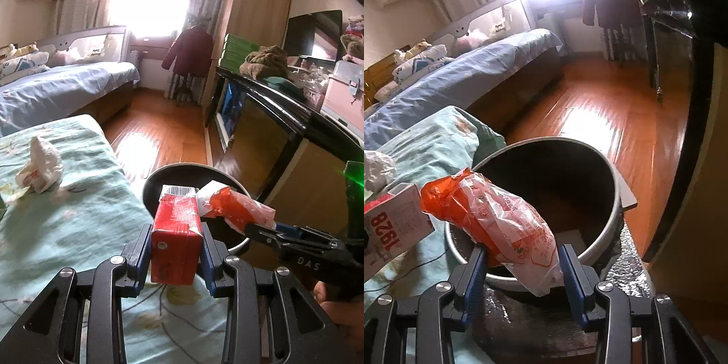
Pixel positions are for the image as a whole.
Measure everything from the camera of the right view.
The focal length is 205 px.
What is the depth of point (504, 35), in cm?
152.7
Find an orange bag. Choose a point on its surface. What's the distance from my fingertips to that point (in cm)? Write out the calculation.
Where the fingertips would meet: pixel (523, 251), depth ≈ 12.9 cm
Orange bag: pixel (498, 220), depth ≈ 11.1 cm
Forward = object depth − fingertip depth = 11.1 − 12.9 = -1.8 cm
Right of the fingertips ≈ -1.4 cm
Down from the fingertips ≈ -2.3 cm
Distance = √(forward² + right² + down²) = √((-1.8)² + (-1.4)² + (-2.3)²) = 3.2 cm
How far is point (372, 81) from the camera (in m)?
1.81
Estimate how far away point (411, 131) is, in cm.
42.0
